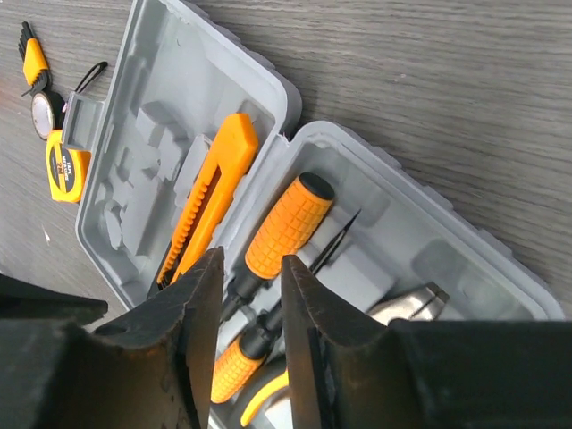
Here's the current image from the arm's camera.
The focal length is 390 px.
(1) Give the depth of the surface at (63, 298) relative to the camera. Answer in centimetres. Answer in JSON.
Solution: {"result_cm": 20.3}
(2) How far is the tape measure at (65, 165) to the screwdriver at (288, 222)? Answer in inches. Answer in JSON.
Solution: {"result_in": 8.4}
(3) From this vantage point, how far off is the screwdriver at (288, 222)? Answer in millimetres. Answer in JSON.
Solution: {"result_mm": 177}
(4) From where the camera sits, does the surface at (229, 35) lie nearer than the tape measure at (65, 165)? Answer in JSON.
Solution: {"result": true}
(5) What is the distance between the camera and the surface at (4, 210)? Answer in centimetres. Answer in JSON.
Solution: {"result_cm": 44.0}
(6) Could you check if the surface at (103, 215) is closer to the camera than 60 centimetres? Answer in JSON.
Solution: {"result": true}
